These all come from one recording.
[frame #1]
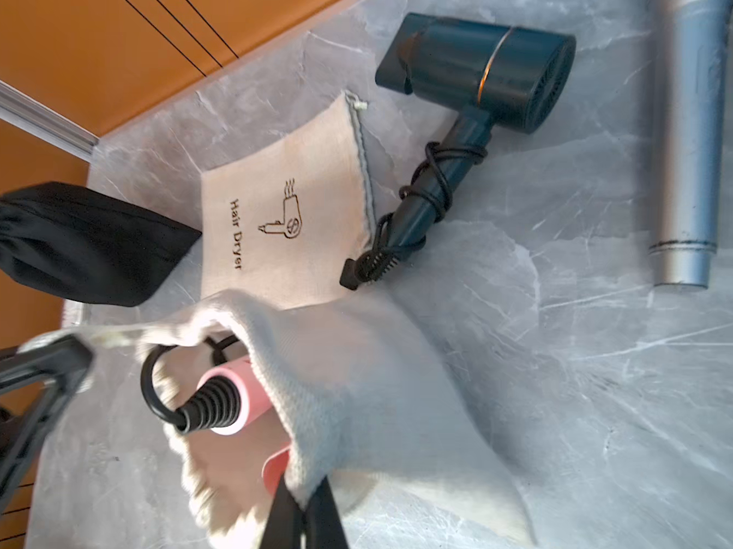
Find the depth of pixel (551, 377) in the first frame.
302 millimetres
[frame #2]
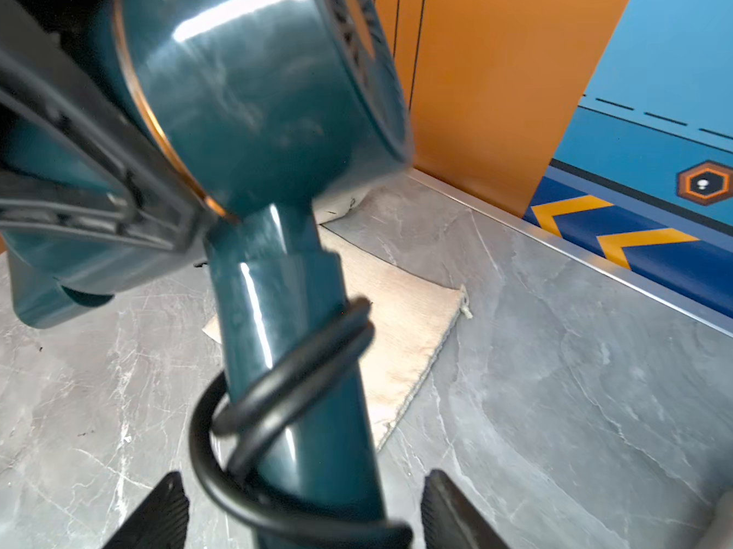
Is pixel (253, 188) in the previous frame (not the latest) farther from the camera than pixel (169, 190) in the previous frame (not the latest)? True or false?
false
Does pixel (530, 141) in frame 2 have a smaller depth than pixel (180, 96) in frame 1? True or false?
true
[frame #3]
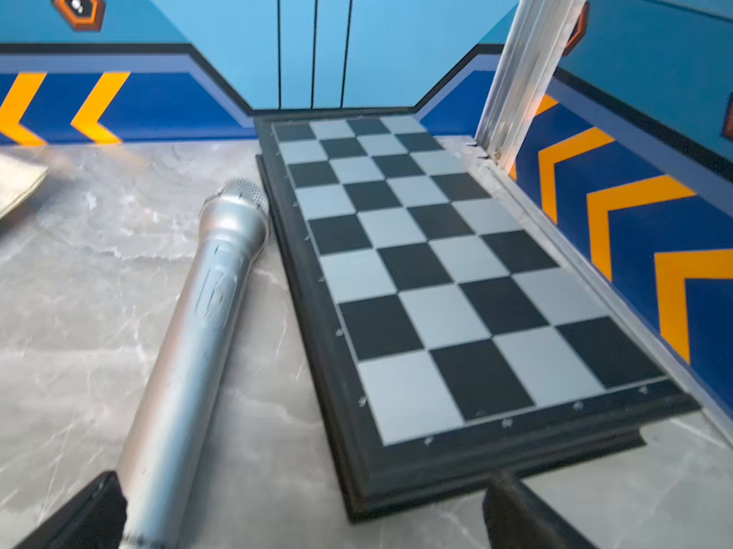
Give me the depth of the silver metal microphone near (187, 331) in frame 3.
172 millimetres
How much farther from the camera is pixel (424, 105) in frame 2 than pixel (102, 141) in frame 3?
175 millimetres
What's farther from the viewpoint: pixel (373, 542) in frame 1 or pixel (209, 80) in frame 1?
pixel (209, 80) in frame 1
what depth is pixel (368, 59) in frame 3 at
415 millimetres
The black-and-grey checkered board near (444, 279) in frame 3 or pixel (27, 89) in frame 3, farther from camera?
pixel (27, 89) in frame 3
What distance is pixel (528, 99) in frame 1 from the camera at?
301 millimetres
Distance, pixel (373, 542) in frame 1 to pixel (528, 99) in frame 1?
356 millimetres
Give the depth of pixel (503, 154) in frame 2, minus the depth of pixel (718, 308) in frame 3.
233 millimetres
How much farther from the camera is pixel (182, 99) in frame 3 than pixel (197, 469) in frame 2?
310 millimetres
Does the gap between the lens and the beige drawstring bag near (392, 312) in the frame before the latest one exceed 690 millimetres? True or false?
false
